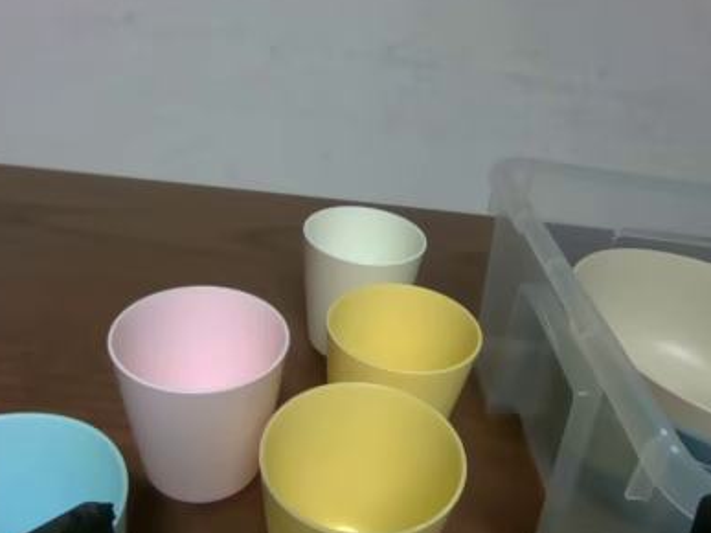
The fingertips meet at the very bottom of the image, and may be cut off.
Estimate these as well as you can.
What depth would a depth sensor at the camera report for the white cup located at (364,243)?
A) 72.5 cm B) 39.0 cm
B) 39.0 cm
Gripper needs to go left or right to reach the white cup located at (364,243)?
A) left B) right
A) left
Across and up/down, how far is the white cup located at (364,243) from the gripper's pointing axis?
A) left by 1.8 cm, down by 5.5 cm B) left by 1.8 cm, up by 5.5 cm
A) left by 1.8 cm, down by 5.5 cm
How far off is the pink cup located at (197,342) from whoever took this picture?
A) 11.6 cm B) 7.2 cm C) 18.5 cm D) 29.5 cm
D) 29.5 cm
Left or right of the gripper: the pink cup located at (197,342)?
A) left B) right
A) left
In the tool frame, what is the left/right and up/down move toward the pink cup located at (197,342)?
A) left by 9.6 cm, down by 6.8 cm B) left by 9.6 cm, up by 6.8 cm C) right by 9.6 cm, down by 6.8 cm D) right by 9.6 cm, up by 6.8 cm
A) left by 9.6 cm, down by 6.8 cm
